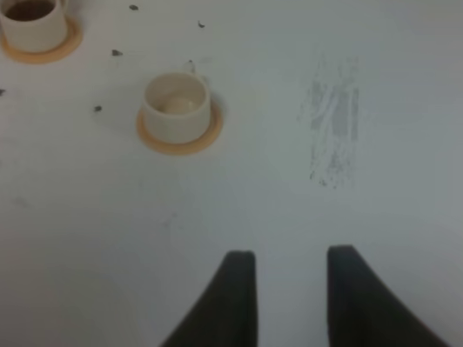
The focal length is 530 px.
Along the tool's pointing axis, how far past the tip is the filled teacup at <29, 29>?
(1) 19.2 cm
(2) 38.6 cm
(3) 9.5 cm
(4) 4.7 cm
2
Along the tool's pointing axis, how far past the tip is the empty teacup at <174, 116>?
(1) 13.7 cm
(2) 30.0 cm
2
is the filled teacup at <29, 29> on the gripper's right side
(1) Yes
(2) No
2
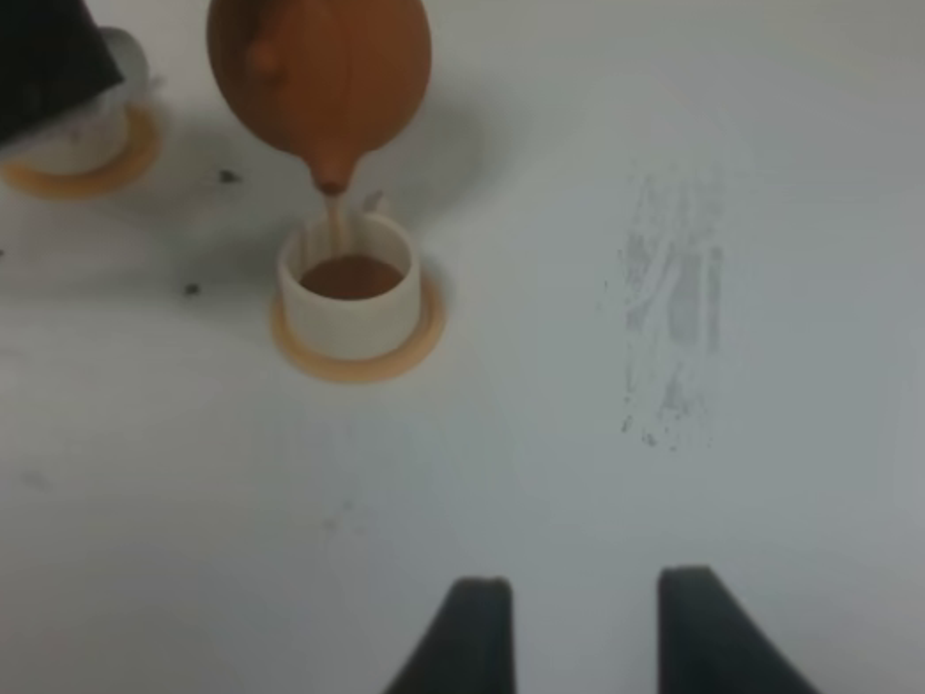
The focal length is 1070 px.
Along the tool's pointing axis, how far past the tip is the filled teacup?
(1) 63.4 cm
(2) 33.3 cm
2
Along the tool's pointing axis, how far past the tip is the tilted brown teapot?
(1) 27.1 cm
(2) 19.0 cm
1
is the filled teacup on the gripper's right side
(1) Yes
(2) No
2
